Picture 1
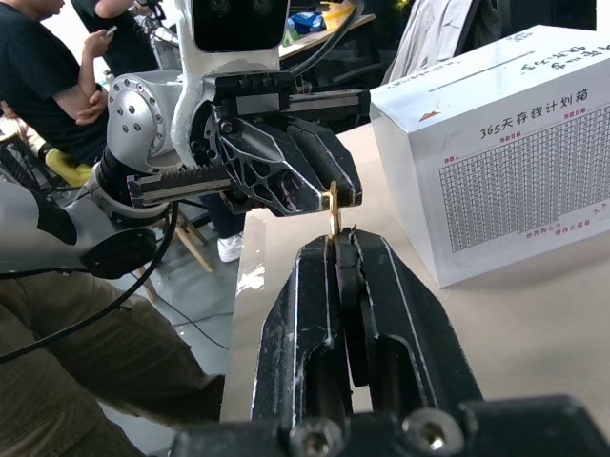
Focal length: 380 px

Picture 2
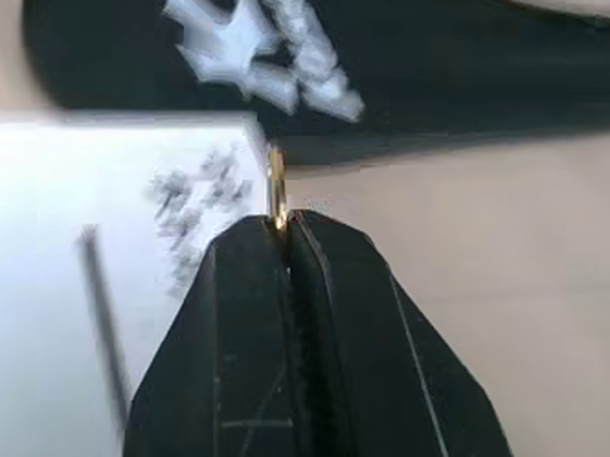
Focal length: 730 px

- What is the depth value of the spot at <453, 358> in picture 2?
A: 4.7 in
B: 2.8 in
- B
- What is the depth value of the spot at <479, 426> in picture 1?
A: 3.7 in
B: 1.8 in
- B
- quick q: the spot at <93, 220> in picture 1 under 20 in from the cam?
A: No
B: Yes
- B
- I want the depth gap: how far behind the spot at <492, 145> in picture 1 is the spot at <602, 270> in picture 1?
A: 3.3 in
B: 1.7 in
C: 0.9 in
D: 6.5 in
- B
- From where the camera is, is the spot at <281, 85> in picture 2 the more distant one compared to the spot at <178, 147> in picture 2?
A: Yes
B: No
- A
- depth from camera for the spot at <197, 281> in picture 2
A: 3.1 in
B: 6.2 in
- A
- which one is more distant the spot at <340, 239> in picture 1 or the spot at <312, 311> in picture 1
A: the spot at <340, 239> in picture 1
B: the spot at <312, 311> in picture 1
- A
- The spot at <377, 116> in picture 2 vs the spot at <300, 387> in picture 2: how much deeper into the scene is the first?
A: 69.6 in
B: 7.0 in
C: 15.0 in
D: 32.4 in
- C
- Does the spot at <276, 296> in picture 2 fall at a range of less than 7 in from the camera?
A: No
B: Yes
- B
